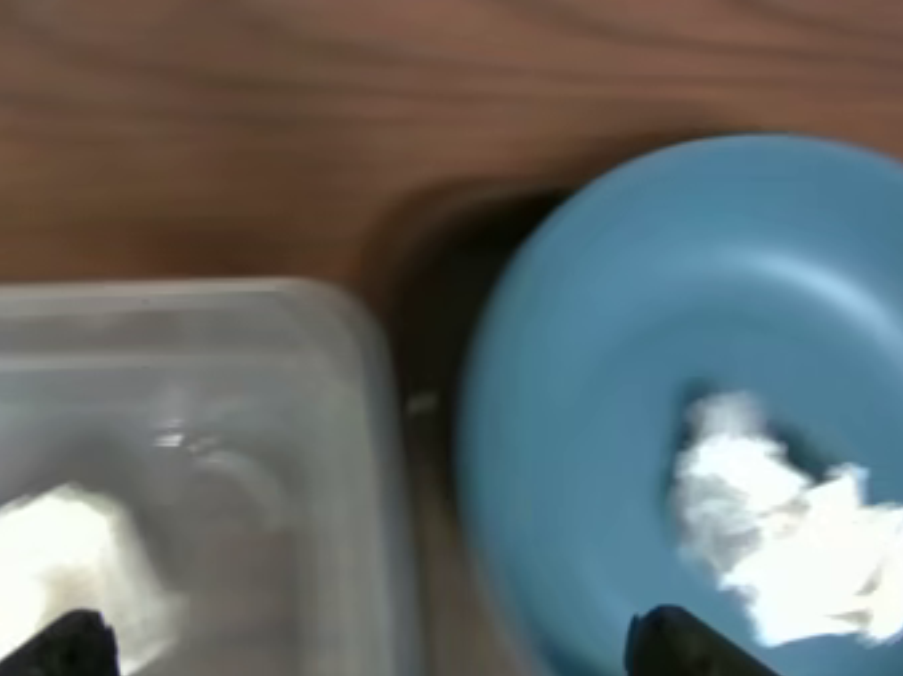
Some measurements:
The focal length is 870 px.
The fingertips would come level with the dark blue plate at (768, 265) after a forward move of 0.199 metres.
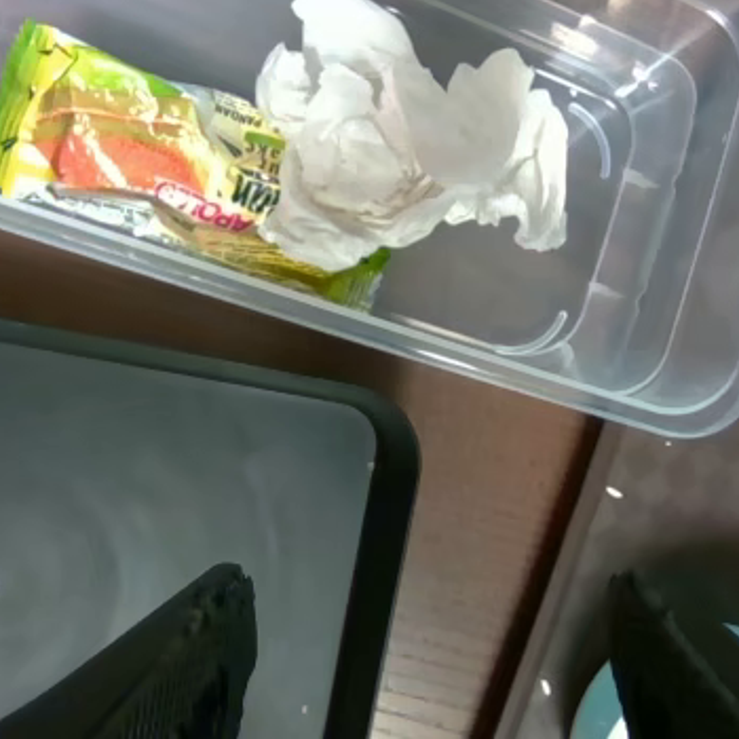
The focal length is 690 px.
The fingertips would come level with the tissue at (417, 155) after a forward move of 0.129 metres.
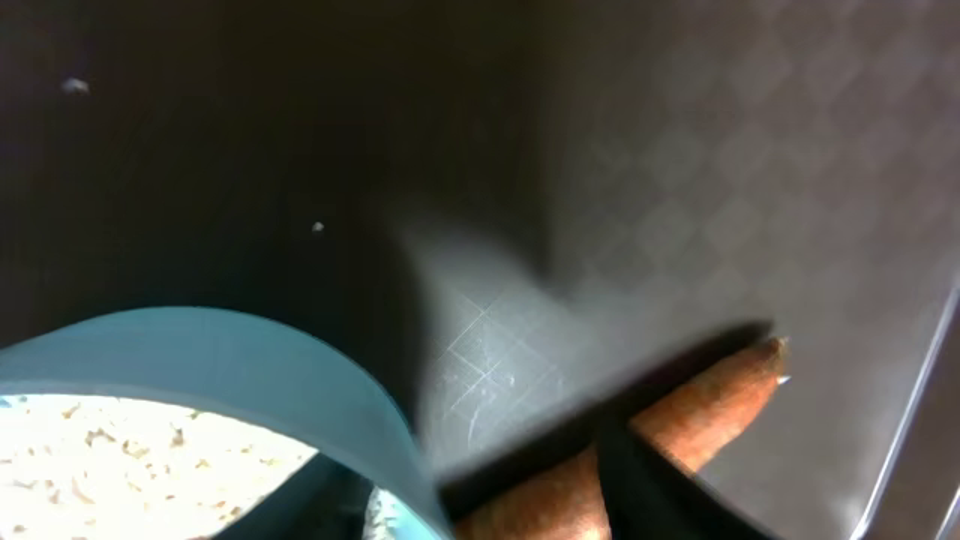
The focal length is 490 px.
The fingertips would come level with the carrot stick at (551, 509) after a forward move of 0.013 metres.
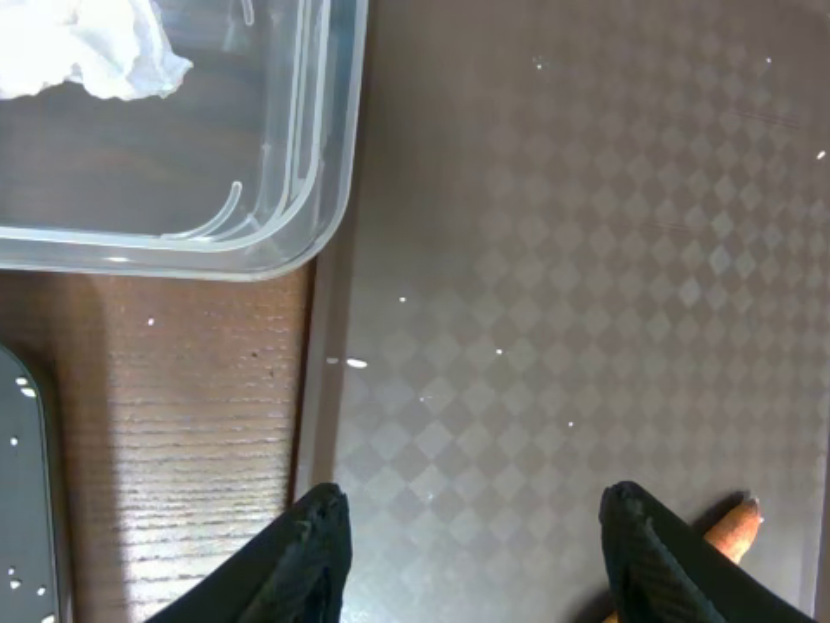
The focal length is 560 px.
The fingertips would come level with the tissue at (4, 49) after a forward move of 0.073 metres.
